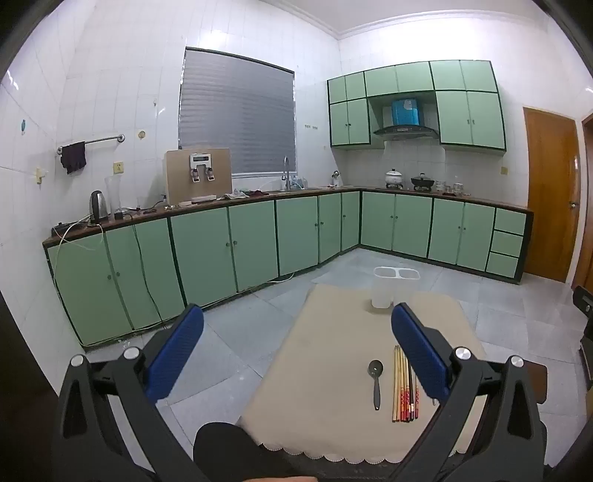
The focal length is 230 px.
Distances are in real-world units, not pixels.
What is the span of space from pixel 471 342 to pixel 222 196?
172.0 centimetres

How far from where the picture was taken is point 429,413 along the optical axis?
28.8 cm

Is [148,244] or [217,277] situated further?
[217,277]

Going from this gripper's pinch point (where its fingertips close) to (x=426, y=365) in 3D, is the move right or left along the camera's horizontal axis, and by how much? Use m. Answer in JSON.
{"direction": "right", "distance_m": 0.056}

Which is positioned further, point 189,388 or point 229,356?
point 229,356

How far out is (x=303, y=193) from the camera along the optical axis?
1.979 meters

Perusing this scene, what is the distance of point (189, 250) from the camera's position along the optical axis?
133.2 cm

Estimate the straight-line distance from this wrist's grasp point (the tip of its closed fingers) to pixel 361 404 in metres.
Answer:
0.372

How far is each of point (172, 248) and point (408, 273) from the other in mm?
1262

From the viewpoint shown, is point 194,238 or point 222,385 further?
point 194,238

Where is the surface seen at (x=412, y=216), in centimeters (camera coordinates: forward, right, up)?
(231.3, 127.2, 30.1)

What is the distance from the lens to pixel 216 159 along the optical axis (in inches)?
61.56

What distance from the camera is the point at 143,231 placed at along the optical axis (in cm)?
108.9

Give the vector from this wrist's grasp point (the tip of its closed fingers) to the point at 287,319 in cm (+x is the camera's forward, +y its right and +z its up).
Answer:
(135.3, -7.1, -47.9)

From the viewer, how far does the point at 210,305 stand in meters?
1.597

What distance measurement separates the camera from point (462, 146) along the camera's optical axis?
5.870 ft

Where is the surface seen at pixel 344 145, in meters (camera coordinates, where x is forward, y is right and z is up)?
(2.825, 0.620, 1.318)

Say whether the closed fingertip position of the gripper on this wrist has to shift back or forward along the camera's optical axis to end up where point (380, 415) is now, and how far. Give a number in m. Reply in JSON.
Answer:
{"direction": "forward", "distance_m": 0.183}

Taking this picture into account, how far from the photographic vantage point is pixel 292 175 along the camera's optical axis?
2581 millimetres

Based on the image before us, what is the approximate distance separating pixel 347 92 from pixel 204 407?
11.304ft

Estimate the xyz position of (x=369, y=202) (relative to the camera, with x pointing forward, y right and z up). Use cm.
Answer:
(266.2, 87.0, 49.2)

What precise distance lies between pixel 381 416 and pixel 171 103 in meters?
2.223

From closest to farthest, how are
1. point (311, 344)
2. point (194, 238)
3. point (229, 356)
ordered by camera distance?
point (311, 344) → point (229, 356) → point (194, 238)

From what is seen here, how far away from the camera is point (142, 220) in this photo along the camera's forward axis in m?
1.075

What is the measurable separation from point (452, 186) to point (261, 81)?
2426 millimetres

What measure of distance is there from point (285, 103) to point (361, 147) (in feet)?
4.064

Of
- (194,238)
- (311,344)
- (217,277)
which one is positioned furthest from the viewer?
(217,277)
